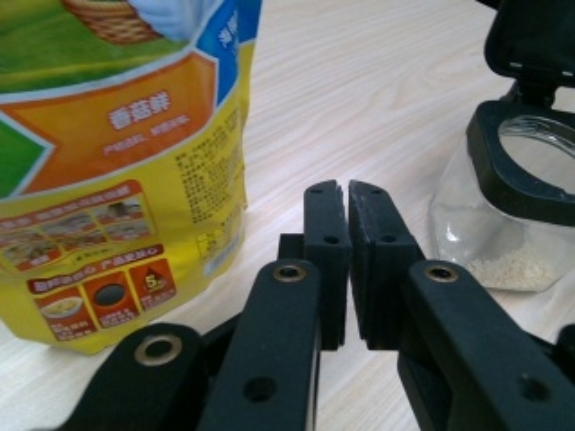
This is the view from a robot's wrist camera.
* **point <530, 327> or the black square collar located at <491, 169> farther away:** point <530, 327>
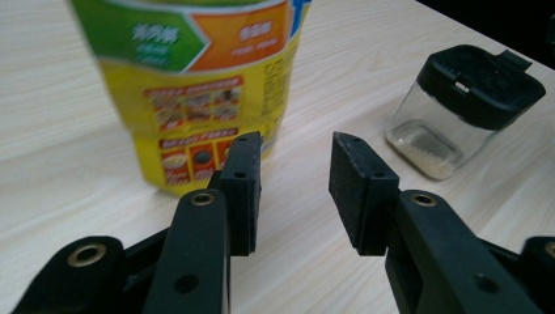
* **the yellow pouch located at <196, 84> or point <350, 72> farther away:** point <350, 72>
